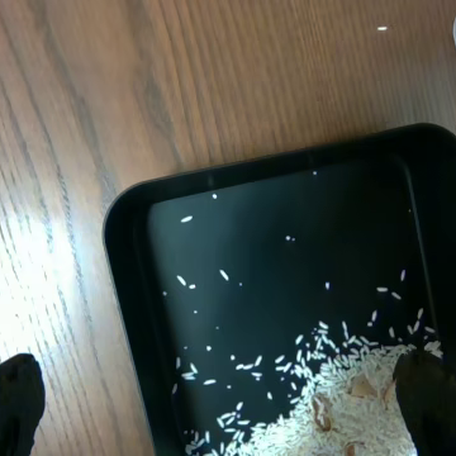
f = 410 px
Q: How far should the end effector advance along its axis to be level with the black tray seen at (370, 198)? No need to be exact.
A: 6 inches or so.
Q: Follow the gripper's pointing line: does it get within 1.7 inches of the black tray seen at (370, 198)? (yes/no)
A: No
